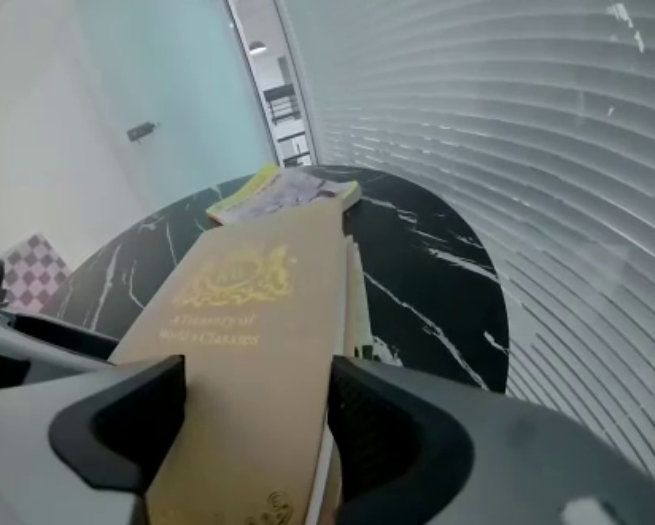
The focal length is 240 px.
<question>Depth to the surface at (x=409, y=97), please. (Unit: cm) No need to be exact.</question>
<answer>Approximately 35 centimeters.</answer>
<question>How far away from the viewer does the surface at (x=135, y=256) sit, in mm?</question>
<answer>It's about 384 millimeters away.</answer>
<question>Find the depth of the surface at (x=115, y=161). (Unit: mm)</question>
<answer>Close to 1088 millimeters.</answer>
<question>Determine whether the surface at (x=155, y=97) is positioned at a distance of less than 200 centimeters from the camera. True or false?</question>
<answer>True.</answer>
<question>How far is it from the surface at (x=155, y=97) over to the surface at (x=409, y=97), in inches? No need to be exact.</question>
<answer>I'd say 60 inches.</answer>
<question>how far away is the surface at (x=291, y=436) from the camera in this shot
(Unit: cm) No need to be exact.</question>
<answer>The camera is 7 centimeters from the surface at (x=291, y=436).</answer>
